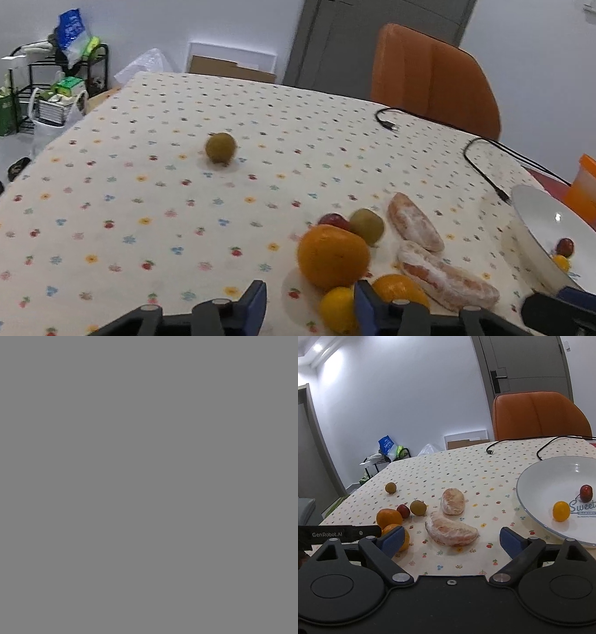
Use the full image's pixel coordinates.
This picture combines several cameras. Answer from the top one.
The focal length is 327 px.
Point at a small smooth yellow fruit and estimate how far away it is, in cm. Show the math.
Location: (338, 309)
Endpoints: (335, 288), (340, 334)
Apparent size = √((340 - 335)² + (334 - 288)²) = 46 px
Physical size ≈ 2.5 cm
Distance from the camera = focal length · physical size / apparent size = 327 · 2.5 / 46 = 17.8 cm
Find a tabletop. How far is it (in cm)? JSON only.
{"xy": [110, 199], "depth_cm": 20.6}
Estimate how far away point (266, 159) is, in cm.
30.3
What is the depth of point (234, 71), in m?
1.507
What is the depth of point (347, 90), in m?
1.686
